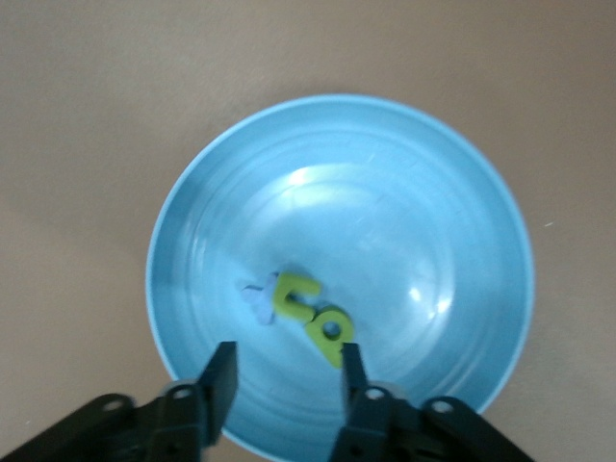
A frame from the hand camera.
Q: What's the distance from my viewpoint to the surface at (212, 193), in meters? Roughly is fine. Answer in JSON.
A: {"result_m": 0.20}
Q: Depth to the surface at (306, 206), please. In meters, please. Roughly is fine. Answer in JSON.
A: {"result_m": 0.21}
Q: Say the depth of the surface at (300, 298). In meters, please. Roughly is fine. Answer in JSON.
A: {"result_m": 0.21}
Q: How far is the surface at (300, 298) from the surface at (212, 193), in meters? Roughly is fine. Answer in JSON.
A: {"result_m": 0.08}
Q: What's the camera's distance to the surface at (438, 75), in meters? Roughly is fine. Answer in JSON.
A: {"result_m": 0.20}
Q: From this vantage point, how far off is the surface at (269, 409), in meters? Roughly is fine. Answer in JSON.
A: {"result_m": 0.21}
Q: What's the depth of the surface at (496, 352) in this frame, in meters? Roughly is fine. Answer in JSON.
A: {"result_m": 0.20}
